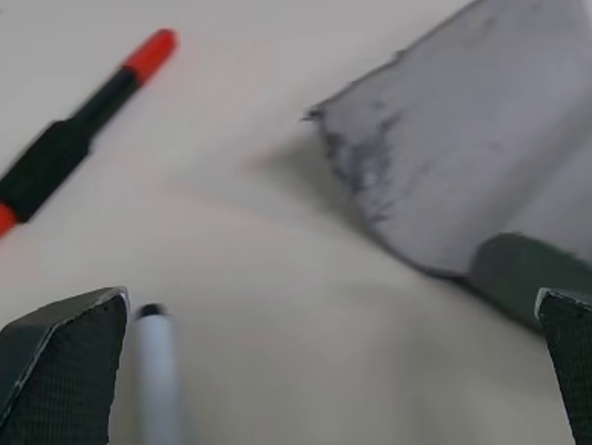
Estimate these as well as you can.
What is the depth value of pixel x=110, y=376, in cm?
Around 9.3 centimeters
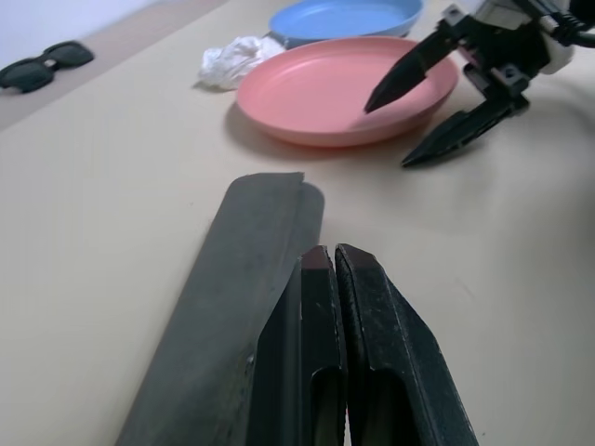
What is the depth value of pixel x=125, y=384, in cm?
Around 16.6 centimeters
